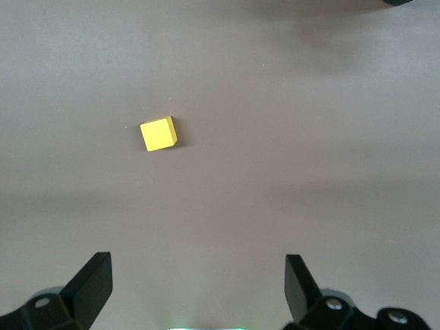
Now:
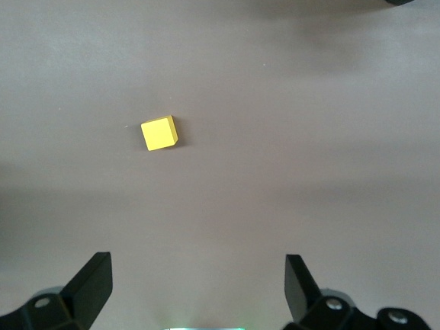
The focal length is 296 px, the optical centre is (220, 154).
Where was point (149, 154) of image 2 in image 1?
[148, 154]
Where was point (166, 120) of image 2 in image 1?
[165, 120]
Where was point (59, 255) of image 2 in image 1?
[59, 256]
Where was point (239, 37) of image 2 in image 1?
[237, 38]
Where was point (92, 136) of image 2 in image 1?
[92, 137]
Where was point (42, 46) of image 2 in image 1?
[41, 47]
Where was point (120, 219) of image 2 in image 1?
[119, 220]
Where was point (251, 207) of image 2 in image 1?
[250, 208]
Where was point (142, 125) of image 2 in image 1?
[142, 126]
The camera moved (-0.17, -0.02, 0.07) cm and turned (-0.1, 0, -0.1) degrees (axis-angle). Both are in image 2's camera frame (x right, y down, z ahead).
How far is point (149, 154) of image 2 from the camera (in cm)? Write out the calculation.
Match in image 1: (148, 154)
Lens distortion: small
With the camera's turn undone = (148, 154) rotated by (0.1, 0, 0.1) degrees = (148, 153)
Shift in x = 148 - 149 = -1 px, too small to triangulate
Depth by eye: about 57.7 cm
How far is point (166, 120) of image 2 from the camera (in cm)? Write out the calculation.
Match in image 1: (165, 120)
Lens distortion: small
With the camera's turn undone = (165, 120) rotated by (0.1, 0, 0.1) degrees = (165, 119)
Shift in x = 165 - 166 = -1 px, too small to triangulate
Depth by eye: about 51.0 cm
